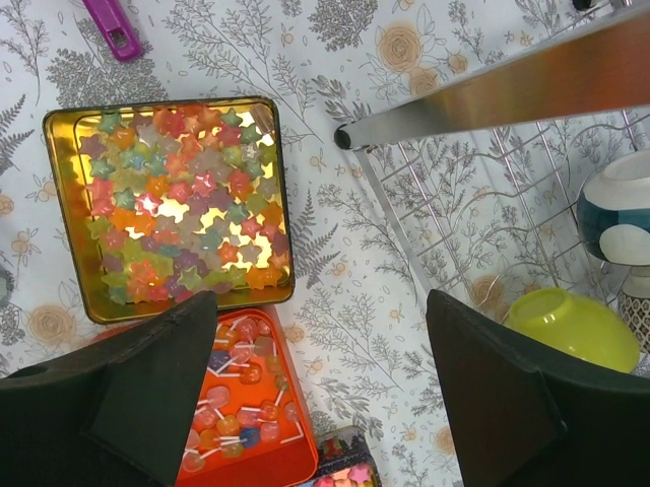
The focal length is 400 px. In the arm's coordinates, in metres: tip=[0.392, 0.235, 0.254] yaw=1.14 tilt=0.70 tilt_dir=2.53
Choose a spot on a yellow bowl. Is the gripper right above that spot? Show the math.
Yellow bowl: pixel (572, 324)
Going straight down, the gripper lands at: (291, 228)
Offset right in the picture ≈ 0.226 m
Offset up in the picture ≈ -0.075 m
Picture right, in the arm's axes = (cos(yaw), sin(yaw)) = (cos(1.14), sin(1.14)) = (0.418, 0.909)
Picture up, in the arm's axes = (-sin(yaw), cos(yaw)) = (-0.909, 0.418)
Move = offset right × picture right + offset up × picture up = 0.226 × (0.418, 0.909) + (-0.075) × (-0.909, 0.418) = (0.163, 0.174) m
Goal = tip + move = (0.392, 0.235) + (0.163, 0.174) = (0.555, 0.409) m
Distance to move = √(0.163² + 0.174²) = 0.238 m
Lined up (within 0.02 m)? 0.238 ≥ 0.02, so no
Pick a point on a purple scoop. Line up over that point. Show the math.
Purple scoop: pixel (120, 32)
Going straight down, the gripper lands at: (291, 228)
Offset right in the picture ≈ -0.131 m
Offset up in the picture ≈ 0.154 m
Picture right, in the arm's axes = (cos(yaw), sin(yaw)) = (cos(1.14), sin(1.14)) = (0.418, 0.909)
Picture up, in the arm's axes = (-sin(yaw), cos(yaw)) = (-0.909, 0.418)
Move = offset right × picture right + offset up × picture up = -0.131 × (0.418, 0.909) + 0.154 × (-0.909, 0.418) = (-0.195, -0.055) m
Goal = tip + move = (0.392, 0.235) + (-0.195, -0.055) = (0.197, 0.180) m
Distance to move = √((-0.195)² + (-0.055)²) = 0.203 m
Lined up before the move (within 0.02 m)? 0.203 ≥ 0.02, so no
